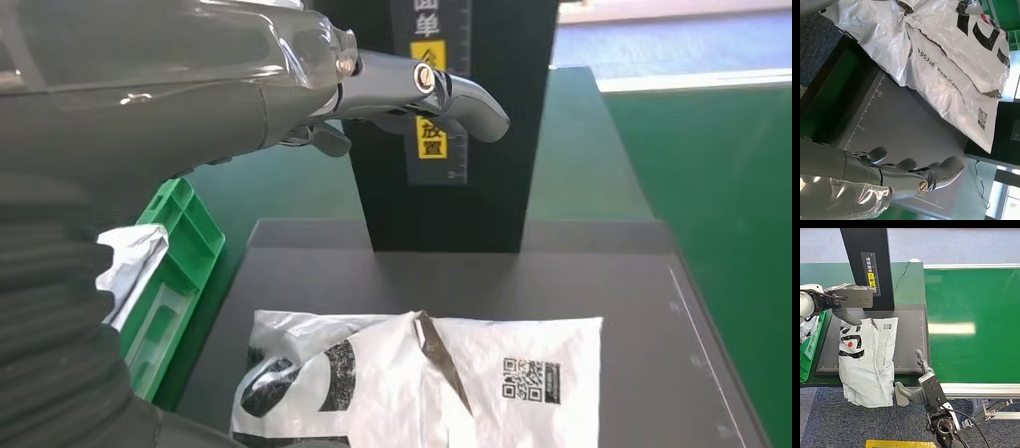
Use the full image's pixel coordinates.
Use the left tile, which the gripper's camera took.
* **point (390, 308) depth value:** 34 cm
